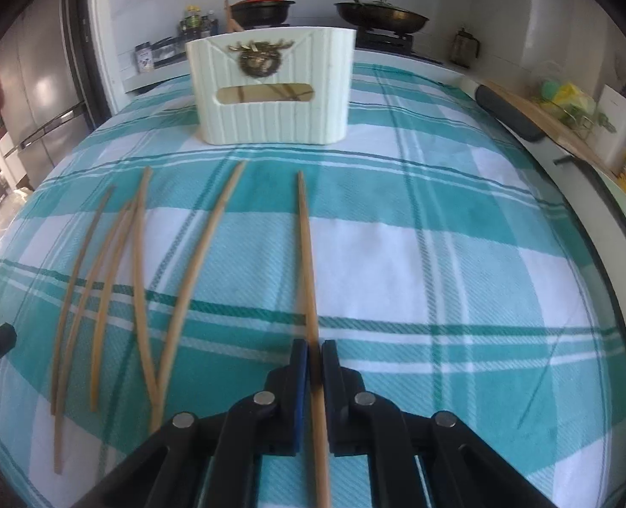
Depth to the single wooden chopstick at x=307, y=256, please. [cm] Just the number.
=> 16.1
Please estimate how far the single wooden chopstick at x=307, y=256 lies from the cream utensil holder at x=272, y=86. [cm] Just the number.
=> 17.0
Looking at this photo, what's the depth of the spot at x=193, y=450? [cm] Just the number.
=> 4.8
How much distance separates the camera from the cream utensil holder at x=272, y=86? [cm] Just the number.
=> 20.7
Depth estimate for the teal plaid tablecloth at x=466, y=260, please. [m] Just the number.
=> 0.162
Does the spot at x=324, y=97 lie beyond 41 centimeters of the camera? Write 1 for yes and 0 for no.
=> 0
